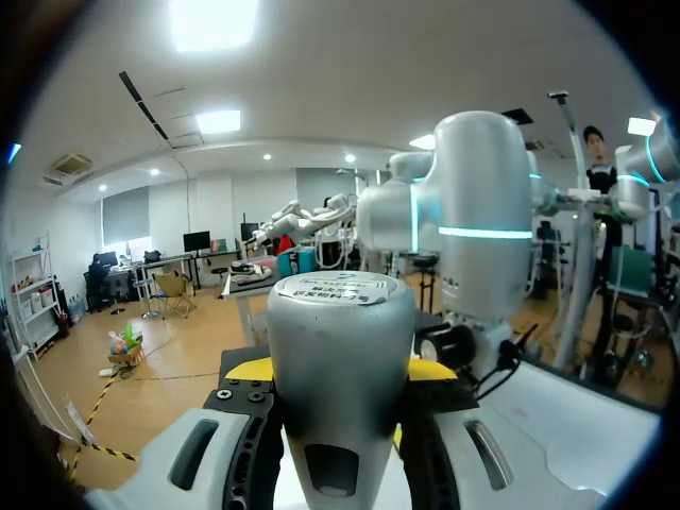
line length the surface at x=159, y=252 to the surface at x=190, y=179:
172 cm
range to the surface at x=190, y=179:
379 cm
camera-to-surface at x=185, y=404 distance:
106 cm
